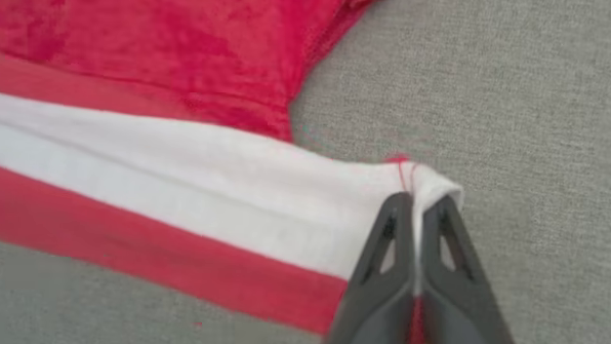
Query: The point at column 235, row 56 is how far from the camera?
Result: 24.3cm
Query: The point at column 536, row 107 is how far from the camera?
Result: 21.2cm
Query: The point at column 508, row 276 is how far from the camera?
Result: 20.4cm
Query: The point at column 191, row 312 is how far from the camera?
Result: 25.1cm
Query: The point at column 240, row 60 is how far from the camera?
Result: 24.2cm
